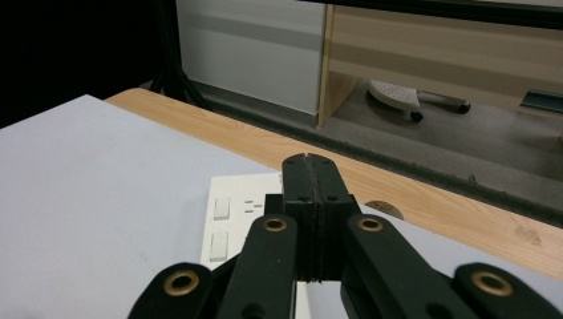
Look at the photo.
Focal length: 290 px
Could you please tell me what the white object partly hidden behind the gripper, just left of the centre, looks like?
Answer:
It looks like a white electrical socket panel with switches.
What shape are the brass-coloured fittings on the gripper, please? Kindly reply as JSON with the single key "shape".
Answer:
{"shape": "round"}
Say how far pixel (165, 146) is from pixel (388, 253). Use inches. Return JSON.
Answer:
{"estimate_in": 15.6}
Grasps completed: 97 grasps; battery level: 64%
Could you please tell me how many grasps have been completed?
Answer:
97 grasps have been completed.
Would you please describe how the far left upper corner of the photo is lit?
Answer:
The upper left corner is very dark, almost completely black.
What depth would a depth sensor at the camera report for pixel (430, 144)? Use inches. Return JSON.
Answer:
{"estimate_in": 58.6}
